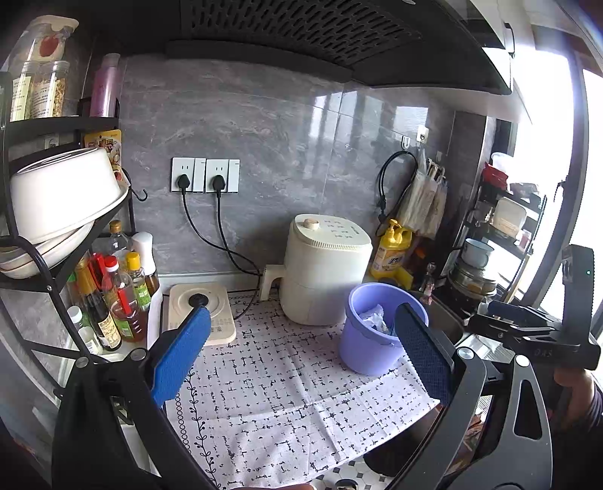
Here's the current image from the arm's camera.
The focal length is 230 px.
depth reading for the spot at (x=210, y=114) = 466 millimeters
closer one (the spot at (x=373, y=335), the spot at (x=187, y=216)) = the spot at (x=373, y=335)
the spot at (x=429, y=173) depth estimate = 752 millimeters
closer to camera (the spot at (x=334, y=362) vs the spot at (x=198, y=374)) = the spot at (x=198, y=374)
